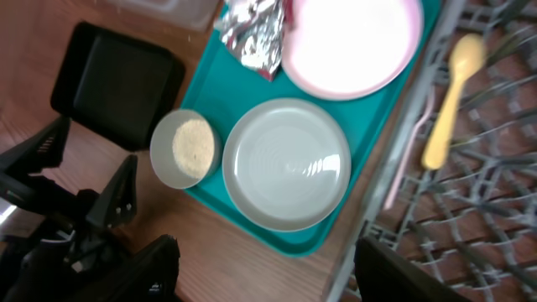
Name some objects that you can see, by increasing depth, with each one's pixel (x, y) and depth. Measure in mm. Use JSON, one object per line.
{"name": "yellow spoon", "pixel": [467, 56], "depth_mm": 294}
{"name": "gray dish rack", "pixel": [471, 223], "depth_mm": 317}
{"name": "pink straw", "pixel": [388, 202], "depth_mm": 318}
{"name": "silver foil wrapper", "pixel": [252, 31], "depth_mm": 382}
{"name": "pink plate", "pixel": [334, 49], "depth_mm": 388}
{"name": "white plate", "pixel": [286, 163], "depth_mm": 401}
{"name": "white bowl", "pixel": [164, 164], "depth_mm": 446}
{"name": "teal tray", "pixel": [221, 90], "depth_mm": 452}
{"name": "black plastic container", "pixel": [118, 87], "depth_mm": 534}

